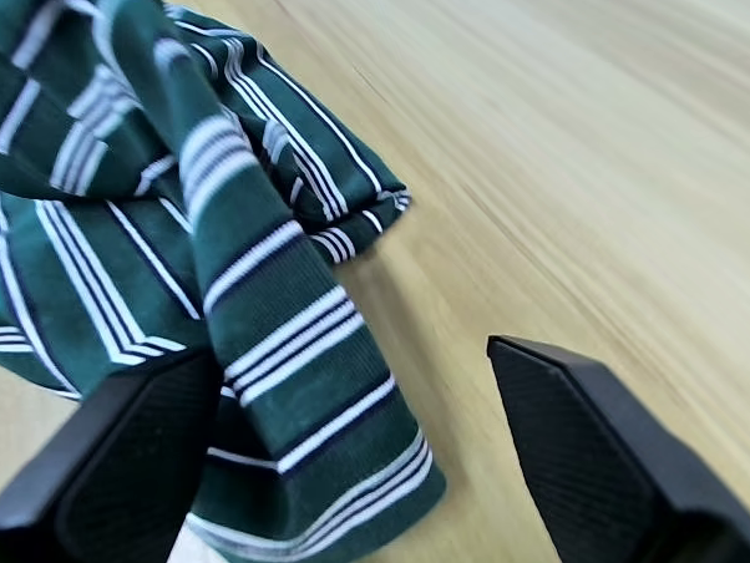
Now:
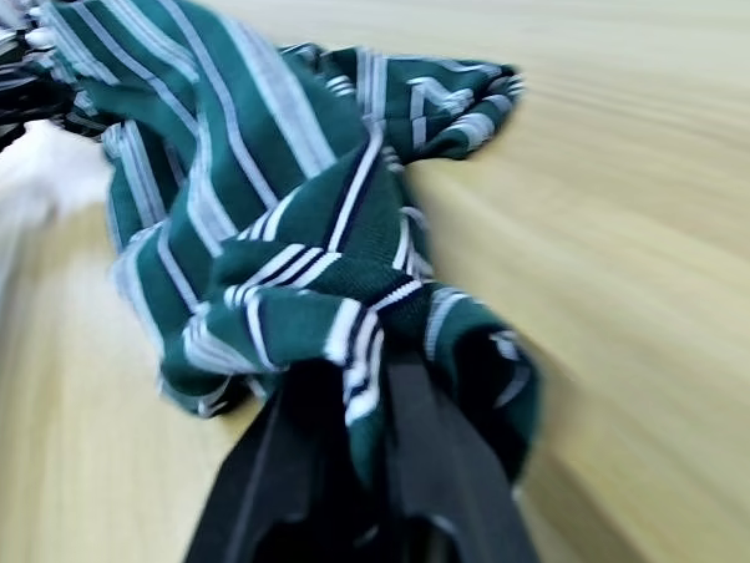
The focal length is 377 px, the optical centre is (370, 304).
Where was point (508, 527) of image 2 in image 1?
on the gripper
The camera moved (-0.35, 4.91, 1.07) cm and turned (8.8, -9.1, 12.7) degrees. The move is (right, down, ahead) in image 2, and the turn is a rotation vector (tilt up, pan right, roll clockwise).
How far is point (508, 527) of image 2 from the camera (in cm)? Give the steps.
Same point in image 1: it moves with the camera, so can't triangulate
Depth by eye ~ 5.2 cm
